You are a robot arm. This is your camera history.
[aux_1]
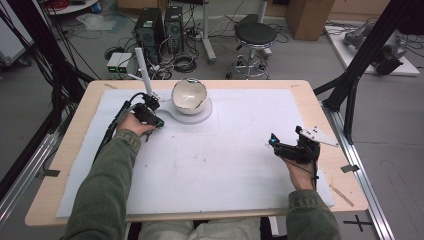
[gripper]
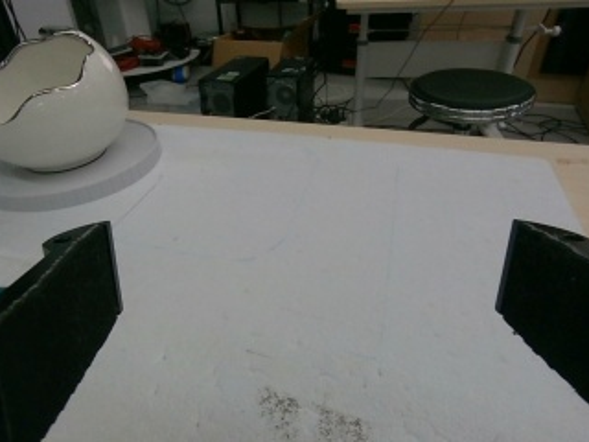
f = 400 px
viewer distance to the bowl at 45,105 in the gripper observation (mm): 280
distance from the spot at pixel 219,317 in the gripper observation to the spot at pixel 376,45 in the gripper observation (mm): 1856
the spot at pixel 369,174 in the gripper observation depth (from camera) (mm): 354
